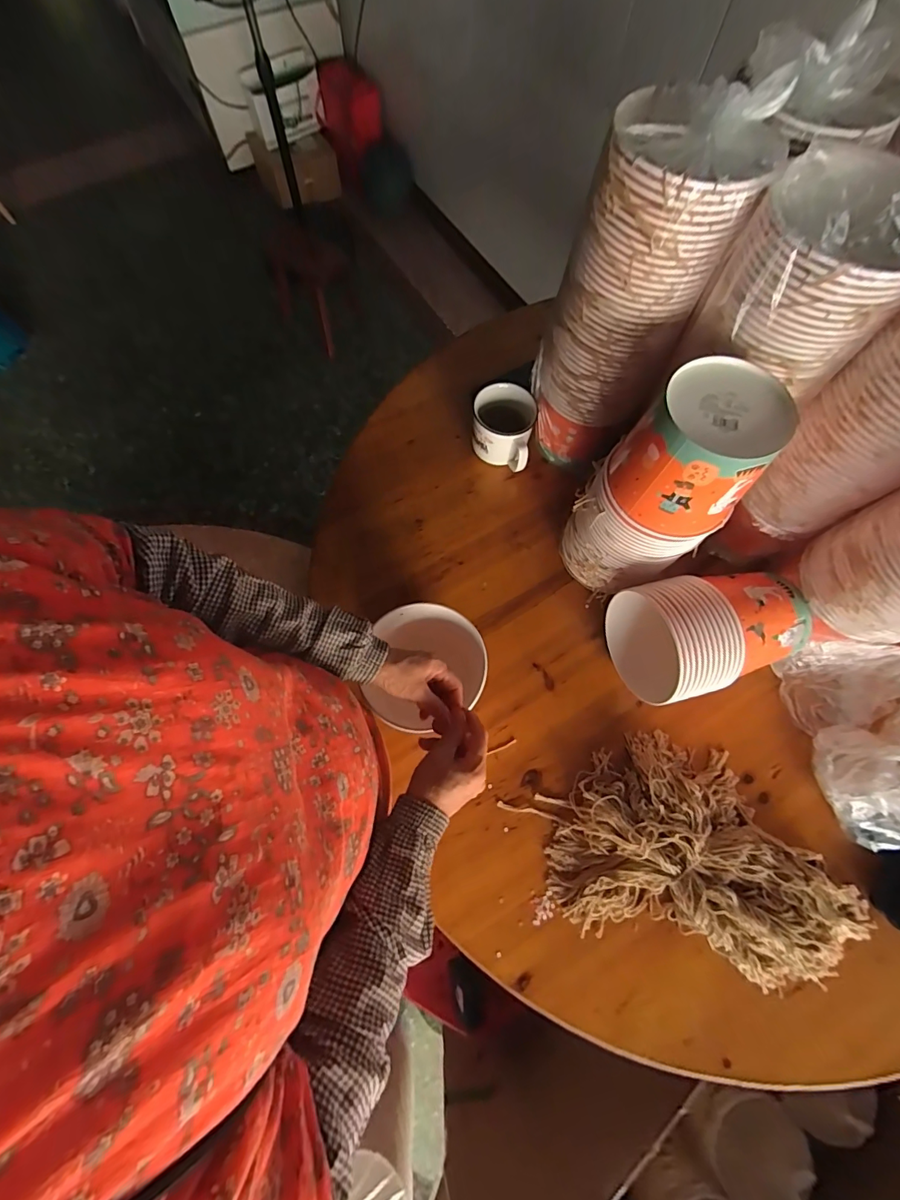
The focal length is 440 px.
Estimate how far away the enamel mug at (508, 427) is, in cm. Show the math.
Opposite edges: (511, 383), (512, 472)
Actual span ~ 15.8 cm
Span in pixels = sqrt((512 - 511)**2 + (472 - 383)**2) = 89 px
Distance from the camera = focal length * actual span / span in pixels = 440 * 15.8 / 89 = 78.1 cm
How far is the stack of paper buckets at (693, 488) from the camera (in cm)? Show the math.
Opposite edges: (762, 370), (585, 588)
Actual span ~ 38.1 cm
Span in pixels = sqrt((762 - 585)**2 + (588 - 370)**2) = 281 px
Distance from the camera = focal length * actual span / span in pixels = 440 * 38.1 / 281 = 59.7 cm
